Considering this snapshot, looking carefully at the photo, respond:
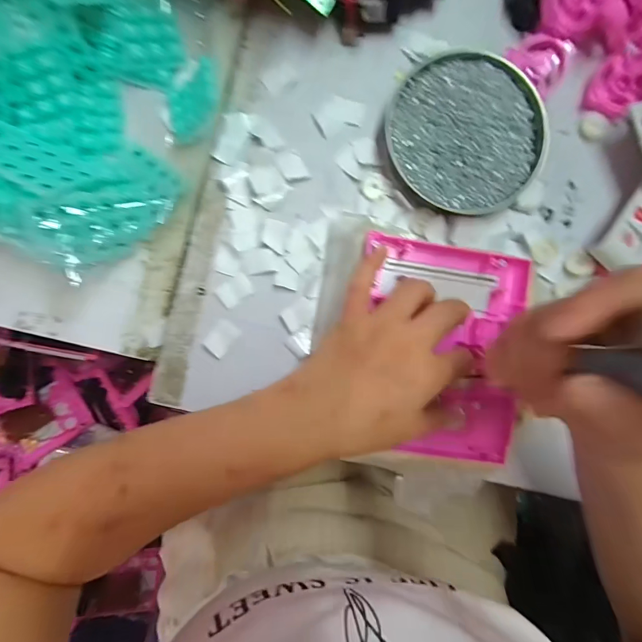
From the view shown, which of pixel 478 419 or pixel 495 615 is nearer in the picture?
pixel 495 615

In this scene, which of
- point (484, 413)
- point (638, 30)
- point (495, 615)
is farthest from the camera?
point (638, 30)

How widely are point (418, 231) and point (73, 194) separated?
264 mm

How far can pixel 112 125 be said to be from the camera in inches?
11.80

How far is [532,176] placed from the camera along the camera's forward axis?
316 mm

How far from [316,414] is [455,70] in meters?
0.306

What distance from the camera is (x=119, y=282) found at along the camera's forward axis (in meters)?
0.302

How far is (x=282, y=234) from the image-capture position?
320 mm

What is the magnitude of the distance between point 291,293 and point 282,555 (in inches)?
9.38

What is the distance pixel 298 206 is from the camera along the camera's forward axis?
32.2 cm

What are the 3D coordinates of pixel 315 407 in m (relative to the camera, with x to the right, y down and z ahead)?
(-0.003, 0.054, 0.227)

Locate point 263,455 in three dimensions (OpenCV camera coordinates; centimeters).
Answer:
(-3.4, 8.0, 21.8)

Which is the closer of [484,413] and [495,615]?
[495,615]

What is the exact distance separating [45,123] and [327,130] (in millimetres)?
219

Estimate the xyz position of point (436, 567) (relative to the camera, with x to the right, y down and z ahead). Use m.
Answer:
(0.112, 0.240, 0.358)

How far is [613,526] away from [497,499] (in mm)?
179

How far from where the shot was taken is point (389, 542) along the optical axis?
13.92 inches

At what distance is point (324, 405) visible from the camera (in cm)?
22.8

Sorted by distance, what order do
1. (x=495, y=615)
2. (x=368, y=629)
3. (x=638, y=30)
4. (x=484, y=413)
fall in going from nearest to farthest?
1. (x=368, y=629)
2. (x=495, y=615)
3. (x=484, y=413)
4. (x=638, y=30)

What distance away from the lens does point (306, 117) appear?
1.069 feet

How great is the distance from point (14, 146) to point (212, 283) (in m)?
0.160

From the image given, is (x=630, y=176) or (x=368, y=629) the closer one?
(x=368, y=629)

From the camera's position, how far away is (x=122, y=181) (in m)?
0.282
